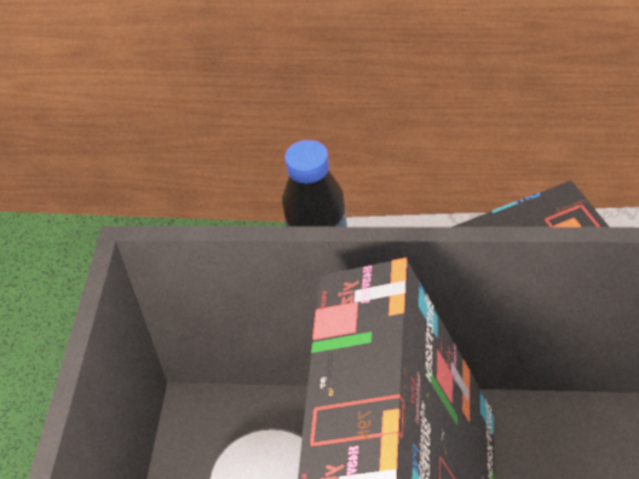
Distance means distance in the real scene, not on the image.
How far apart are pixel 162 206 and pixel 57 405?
0.884 m

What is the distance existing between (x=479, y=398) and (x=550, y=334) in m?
0.065

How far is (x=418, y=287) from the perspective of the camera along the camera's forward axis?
66.4 centimetres

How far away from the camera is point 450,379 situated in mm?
690

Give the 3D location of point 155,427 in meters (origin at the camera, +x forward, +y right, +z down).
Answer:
(0.807, -0.121, 0.138)

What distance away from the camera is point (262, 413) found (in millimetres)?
813

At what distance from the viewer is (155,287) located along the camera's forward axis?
748mm

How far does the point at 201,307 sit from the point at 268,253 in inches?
3.18

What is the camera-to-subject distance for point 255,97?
1.324 metres

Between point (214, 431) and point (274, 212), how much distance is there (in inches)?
27.48

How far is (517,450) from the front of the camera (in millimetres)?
772

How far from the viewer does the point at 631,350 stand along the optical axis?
75.4 centimetres

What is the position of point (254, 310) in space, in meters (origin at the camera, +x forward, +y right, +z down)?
(0.758, -0.045, 0.049)

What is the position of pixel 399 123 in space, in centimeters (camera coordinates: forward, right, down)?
(132.6, 9.7, -14.0)

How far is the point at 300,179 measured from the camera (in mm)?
781

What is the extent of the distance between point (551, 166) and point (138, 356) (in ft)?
2.402

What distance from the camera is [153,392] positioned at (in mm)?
800
